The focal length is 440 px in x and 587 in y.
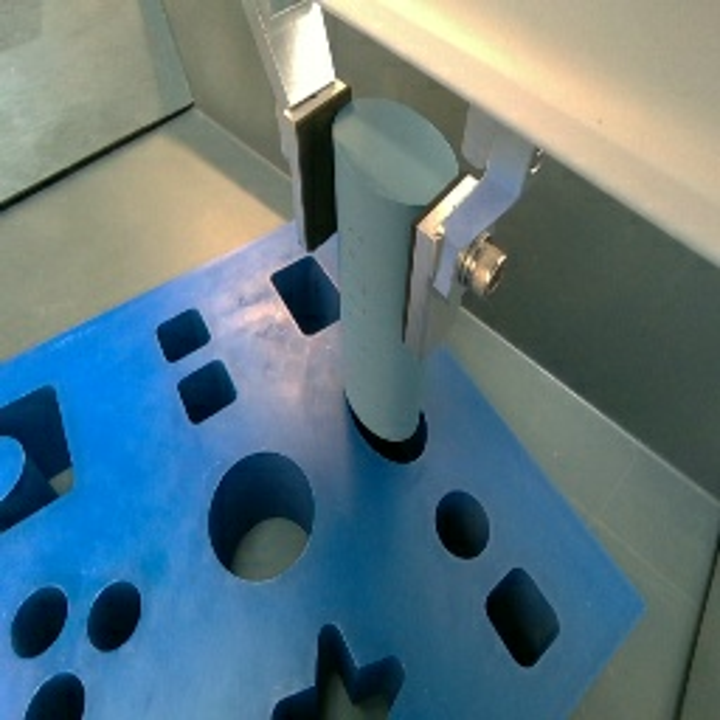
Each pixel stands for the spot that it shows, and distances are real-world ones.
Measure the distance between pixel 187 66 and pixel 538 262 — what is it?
362 millimetres

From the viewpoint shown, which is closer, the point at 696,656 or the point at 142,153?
the point at 696,656

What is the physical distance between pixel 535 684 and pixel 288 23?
180 millimetres

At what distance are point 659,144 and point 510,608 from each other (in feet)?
0.544

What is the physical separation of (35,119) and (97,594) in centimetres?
34.0

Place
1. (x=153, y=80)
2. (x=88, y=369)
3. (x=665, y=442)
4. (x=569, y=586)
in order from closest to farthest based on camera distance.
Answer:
(x=569, y=586)
(x=88, y=369)
(x=665, y=442)
(x=153, y=80)

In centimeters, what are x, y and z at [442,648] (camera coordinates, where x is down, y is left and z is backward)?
(7.9, -3.3, -15.9)

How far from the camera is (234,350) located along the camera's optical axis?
223 millimetres

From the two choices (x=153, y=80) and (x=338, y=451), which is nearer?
(x=338, y=451)

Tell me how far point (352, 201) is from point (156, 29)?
1.334ft

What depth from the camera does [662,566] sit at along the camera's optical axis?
22.7 centimetres

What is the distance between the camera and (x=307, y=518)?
211 mm

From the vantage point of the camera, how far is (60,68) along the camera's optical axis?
1.231ft

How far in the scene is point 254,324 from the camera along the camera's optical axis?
232 mm

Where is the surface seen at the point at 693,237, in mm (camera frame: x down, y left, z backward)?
(-13, -48, -62)

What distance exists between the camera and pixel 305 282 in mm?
271

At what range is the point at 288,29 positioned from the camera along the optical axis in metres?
0.121

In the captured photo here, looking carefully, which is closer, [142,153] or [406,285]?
[406,285]

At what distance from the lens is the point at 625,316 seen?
0.251 meters

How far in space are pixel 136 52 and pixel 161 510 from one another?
14.65 inches

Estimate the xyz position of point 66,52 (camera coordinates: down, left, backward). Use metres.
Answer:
(-0.201, 0.249, -0.379)

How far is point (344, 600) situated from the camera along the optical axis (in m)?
0.165

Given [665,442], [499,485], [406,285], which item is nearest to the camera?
[406,285]
